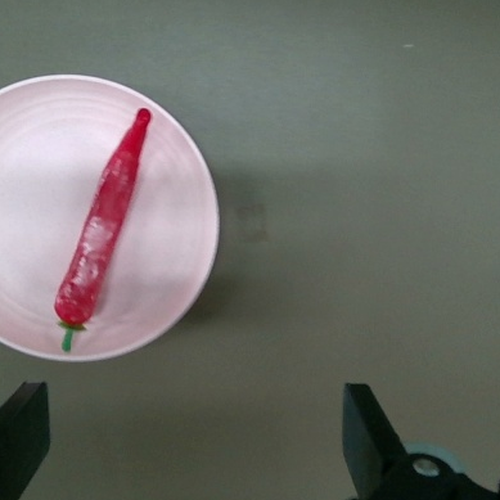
What vertical correction in the tool frame aligns the tool tip with the pink plate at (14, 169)?
Looks like 7.2 centimeters up.

distance from camera to the red chili pepper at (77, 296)?
34.0 centimeters, roughly.

Does the pink plate lie left or right of the jaws?
The answer is left.

I'm aiming for the red chili pepper: left or right from here?
Going by the photo, left.

